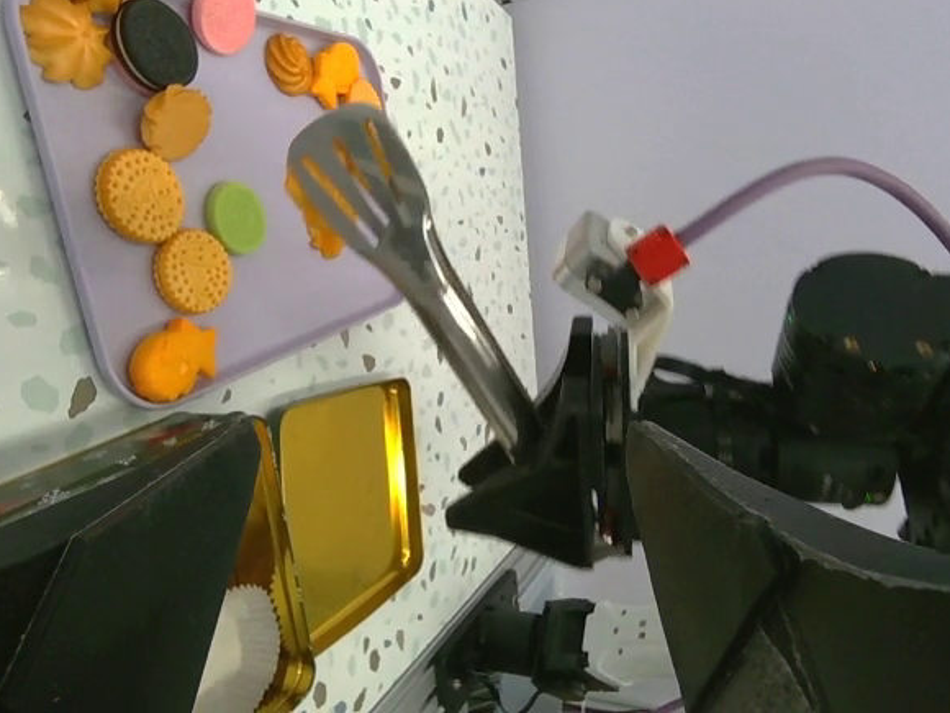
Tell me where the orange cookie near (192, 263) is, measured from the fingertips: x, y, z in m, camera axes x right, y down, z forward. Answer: [-0.148, -0.059, 0.204]
